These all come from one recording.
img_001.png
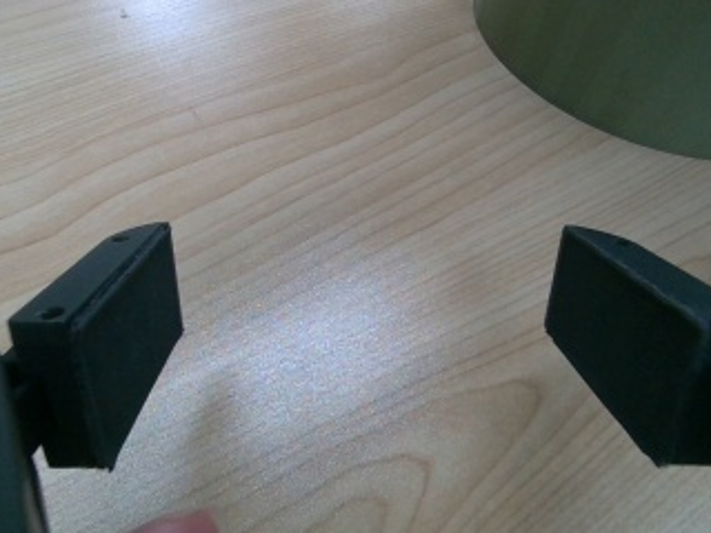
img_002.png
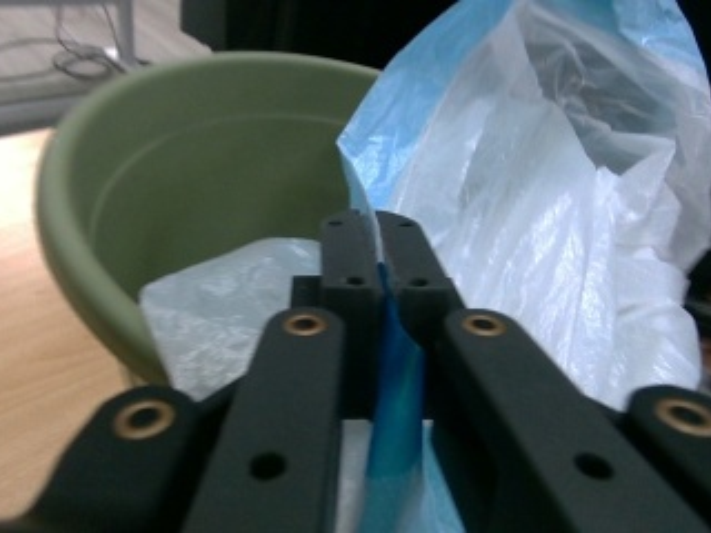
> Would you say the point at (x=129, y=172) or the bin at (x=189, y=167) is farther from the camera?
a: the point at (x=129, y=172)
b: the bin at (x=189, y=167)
b
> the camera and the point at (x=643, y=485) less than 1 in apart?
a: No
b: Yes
a
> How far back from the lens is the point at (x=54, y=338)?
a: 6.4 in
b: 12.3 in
b
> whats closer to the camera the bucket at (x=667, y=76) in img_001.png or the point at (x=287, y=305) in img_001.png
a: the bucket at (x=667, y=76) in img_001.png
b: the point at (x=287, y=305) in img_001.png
b
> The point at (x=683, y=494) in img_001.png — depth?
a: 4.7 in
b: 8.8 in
a
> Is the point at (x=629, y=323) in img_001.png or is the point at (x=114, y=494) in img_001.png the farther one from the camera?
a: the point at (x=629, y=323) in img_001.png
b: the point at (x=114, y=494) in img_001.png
b
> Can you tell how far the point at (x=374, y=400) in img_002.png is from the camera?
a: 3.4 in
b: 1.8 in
a
